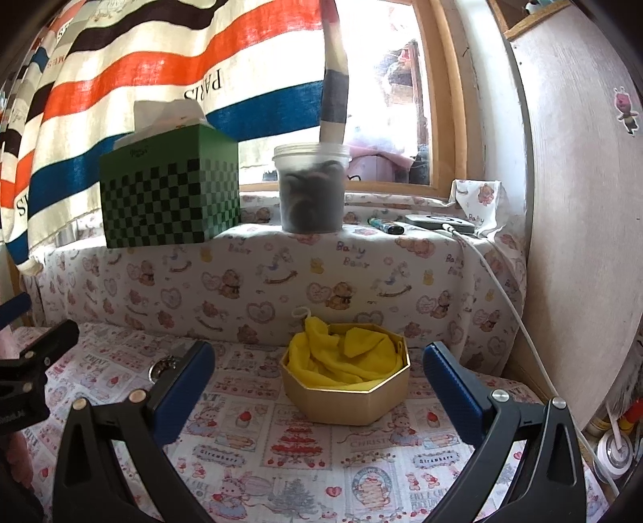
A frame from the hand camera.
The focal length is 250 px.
Query: camera distance: the gold octagonal box seen at 345,392 less than point 235,363? Reply YES or NO.
Result: YES
Query: camera distance: point 316,466 less than point 419,165? Reply YES or NO.
Result: YES
Query: camera distance: point 410,121 less than point 189,247? Reply YES or NO.
Result: NO
Query: camera distance: point 120,171 less than point 510,293? Reply YES or NO.
Result: YES
Query: How far is point 316,466 away from the gold octagonal box seen at 345,392? In metres, please.
Result: 0.065
